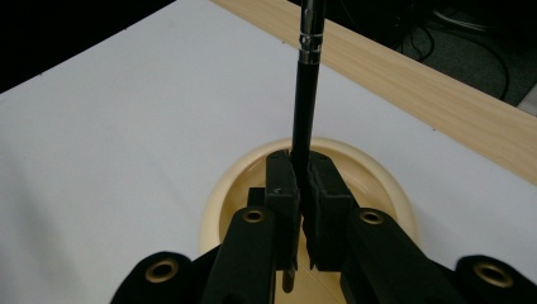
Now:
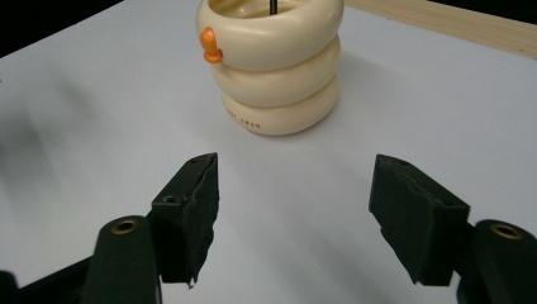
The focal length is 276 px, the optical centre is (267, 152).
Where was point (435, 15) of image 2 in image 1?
[490, 131]
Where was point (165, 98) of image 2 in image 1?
[156, 232]
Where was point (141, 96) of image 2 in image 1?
[126, 222]
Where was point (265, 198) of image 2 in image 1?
out of view
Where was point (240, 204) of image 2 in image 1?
out of view
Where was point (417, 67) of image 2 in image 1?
[479, 237]
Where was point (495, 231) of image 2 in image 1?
on the gripper
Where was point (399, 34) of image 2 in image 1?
[452, 168]
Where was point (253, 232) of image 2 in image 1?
out of view
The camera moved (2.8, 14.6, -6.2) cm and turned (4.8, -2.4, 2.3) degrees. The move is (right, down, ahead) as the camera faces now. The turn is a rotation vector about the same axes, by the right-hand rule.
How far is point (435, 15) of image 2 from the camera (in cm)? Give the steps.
In image 1: (490, 131)
Lens distortion: small
Corrected for the turn = (490, 131) rotated by (-4.8, 2.4, -2.3) degrees = (508, 144)
Shift in y = 144 - 15 = 129 px
Pixels from centre = 144 - 152 = -8 px
Depth = (focal length · move down - pixels from centre · move ahead) / shift = (276 · 14.6 - (-8) · (-6.2)) / 129 = (4029.6 - 49.6) / 129 = 3980 / 129 = 30.9 cm
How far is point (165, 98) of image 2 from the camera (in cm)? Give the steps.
In image 1: (156, 232)
Lens distortion: small
Corrected for the turn = (156, 232) rotated by (-4.8, 2.4, -2.3) degrees = (170, 261)
Shift in y = 261 - 98 = 163 px
Pixels from centre = 261 - 152 = 109 px
Depth = (focal length · move down - pixels from centre · move ahead) / shift = (276 · 14.6 - 109 · (-6.2)) / 163 = (4029.6 - (-675.8)) / 163 = 4705.4 / 163 = 28.9 cm
